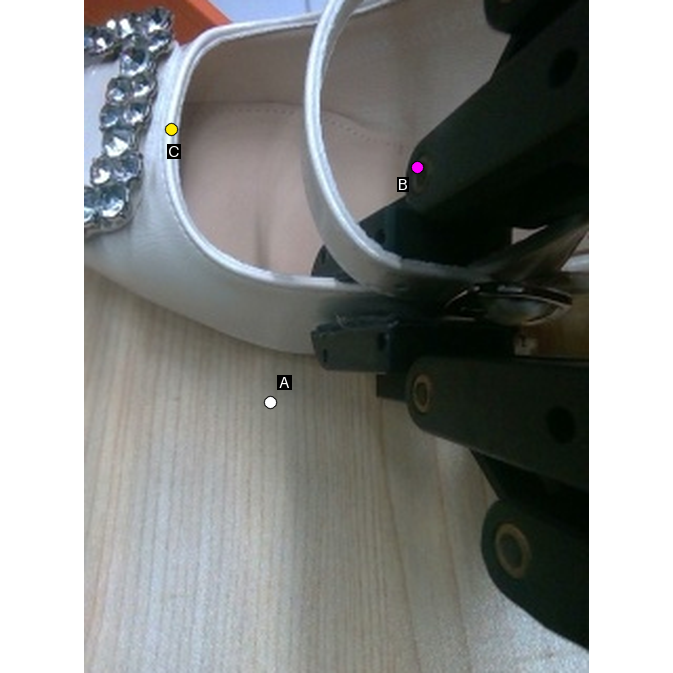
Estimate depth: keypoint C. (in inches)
4.1
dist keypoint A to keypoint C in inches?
2.8
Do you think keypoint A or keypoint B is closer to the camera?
keypoint B
